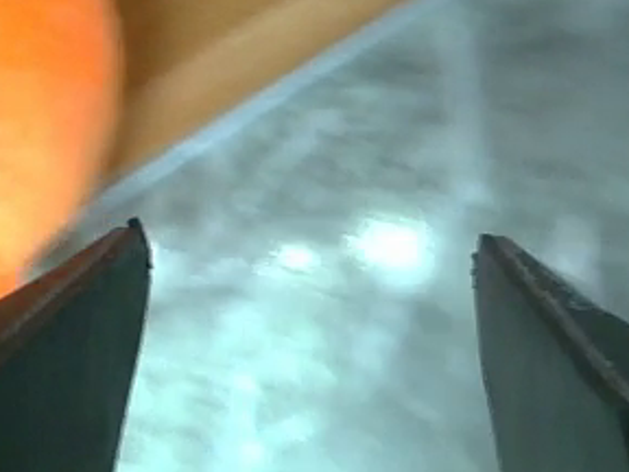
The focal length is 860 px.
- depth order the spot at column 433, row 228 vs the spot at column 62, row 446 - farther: spot at column 433, row 228
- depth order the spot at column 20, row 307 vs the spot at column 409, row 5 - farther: spot at column 409, row 5
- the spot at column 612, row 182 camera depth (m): 0.266
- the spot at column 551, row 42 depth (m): 0.270
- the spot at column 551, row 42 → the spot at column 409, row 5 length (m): 0.048
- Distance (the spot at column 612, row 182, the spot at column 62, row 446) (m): 0.203
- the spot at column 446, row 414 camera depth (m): 0.272
